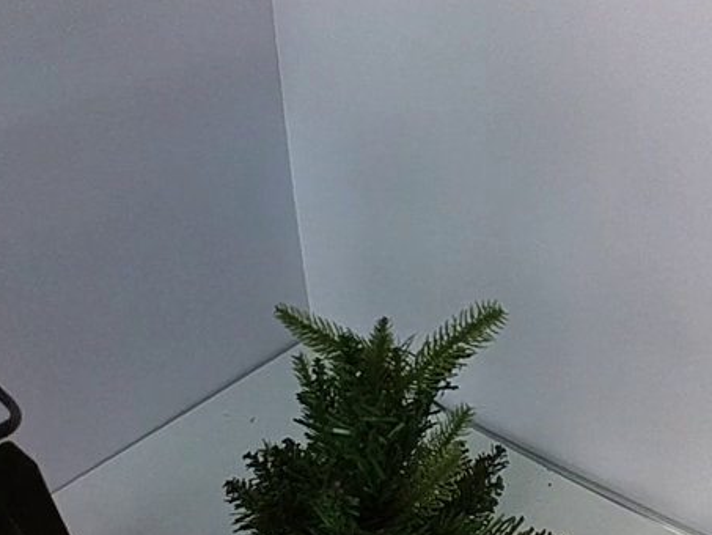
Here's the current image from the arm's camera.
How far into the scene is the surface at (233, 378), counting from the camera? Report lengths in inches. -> around 33.5 inches
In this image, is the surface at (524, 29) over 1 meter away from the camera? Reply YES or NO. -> NO
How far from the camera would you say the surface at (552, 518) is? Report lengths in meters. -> around 0.571 meters
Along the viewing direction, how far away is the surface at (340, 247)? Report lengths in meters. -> around 0.806 meters
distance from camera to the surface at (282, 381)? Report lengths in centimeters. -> around 84.4 centimeters
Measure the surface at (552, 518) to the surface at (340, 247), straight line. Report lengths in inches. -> around 18.9 inches
